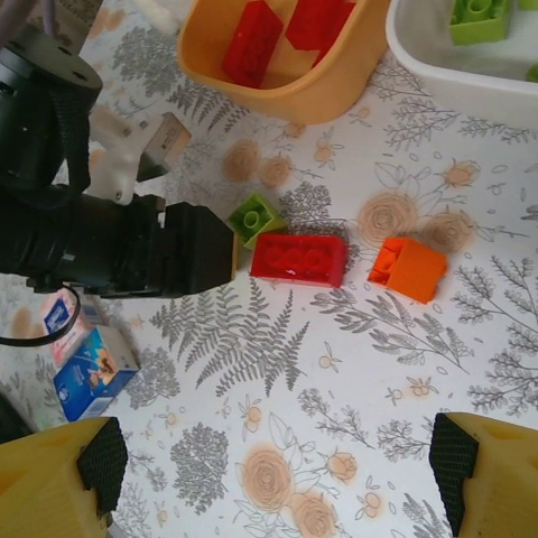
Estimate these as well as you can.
Prompt: When the gripper slides sideways to push the orange lego located at (408,266), which side of the gripper trails, left or right, from the camera's view?
Response: Left.

Prompt: Reading this image like a line of Arabic text, which would you reach first, the orange lego located at (408,266) or the red lego located at (294,258)?
Response: The orange lego.

